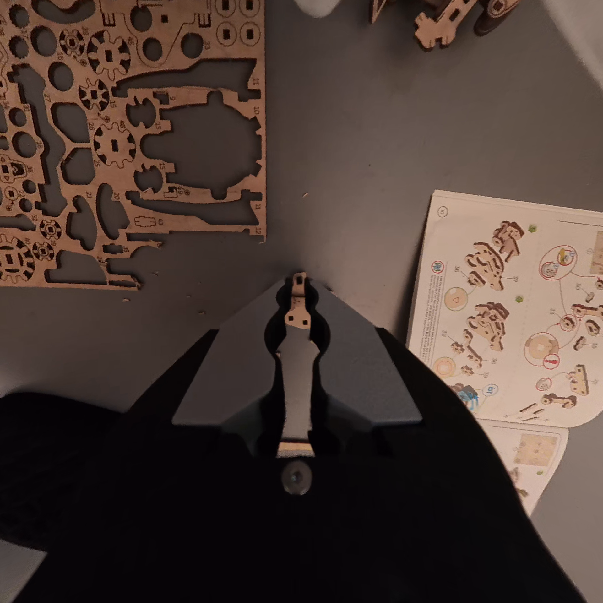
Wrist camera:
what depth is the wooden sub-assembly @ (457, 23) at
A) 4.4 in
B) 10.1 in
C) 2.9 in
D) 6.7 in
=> A
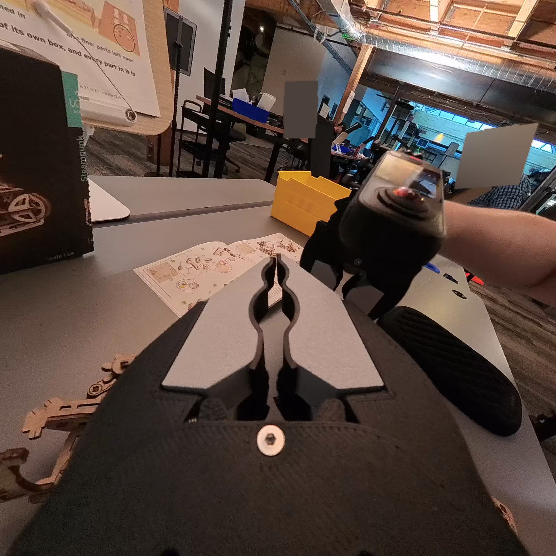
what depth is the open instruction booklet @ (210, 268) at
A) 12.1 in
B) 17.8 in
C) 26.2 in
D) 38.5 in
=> A
